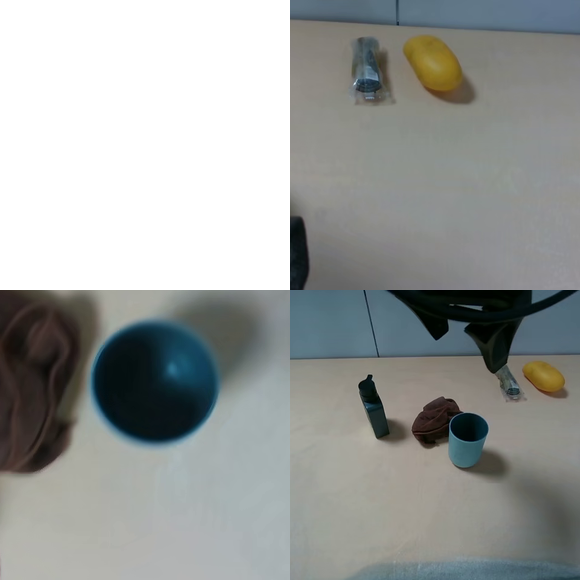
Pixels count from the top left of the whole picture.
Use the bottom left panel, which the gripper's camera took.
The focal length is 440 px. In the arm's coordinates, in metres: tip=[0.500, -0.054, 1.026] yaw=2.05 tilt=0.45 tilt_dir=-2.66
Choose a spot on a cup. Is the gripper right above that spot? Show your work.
Cup: at (153, 381)
Going straight down, the gripper lands at: (176, 454)
Gap right in the image ≈ -0.018 m
Gap up in the image ≈ 0.054 m
Image right, in the arm's axes = (cos(yaw), sin(yaw)) = (cos(2.05), sin(2.05)) = (-0.461, 0.887)
Image up, in the arm's axes = (-sin(yaw), cos(yaw)) = (-0.887, -0.461)
Move = gap right × image right + gap up × image up = -0.018 × (-0.461, 0.887) + 0.054 × (-0.887, -0.461) = (-0.040, -0.041) m
Target = tip + move = (0.500, -0.054) + (-0.040, -0.041) = (0.460, -0.095) m
Distance to move = √((-0.040)² + (-0.041)²) = 0.057 m
Lined up (within 0.02 m)? 0.057 ≥ 0.02, so no
